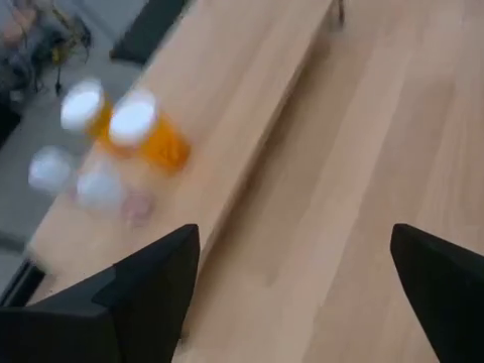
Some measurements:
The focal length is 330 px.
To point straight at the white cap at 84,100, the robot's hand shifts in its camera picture up.
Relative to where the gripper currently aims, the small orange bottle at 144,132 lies 0.108 meters to the left and 0.005 meters up.
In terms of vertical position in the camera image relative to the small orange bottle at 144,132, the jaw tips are further down.
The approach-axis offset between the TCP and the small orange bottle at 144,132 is 0.166 meters.
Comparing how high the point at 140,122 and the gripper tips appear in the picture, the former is higher.
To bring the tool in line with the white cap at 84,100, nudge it left.
